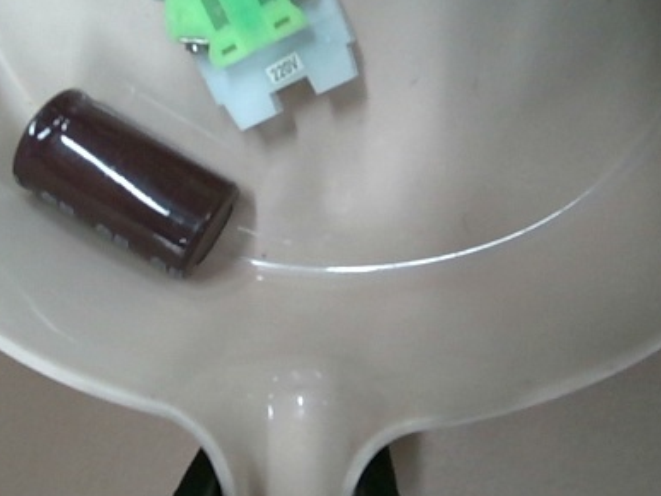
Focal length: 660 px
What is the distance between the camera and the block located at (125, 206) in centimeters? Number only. 17.8
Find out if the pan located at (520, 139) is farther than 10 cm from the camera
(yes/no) Yes.
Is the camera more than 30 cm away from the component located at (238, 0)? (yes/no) No.
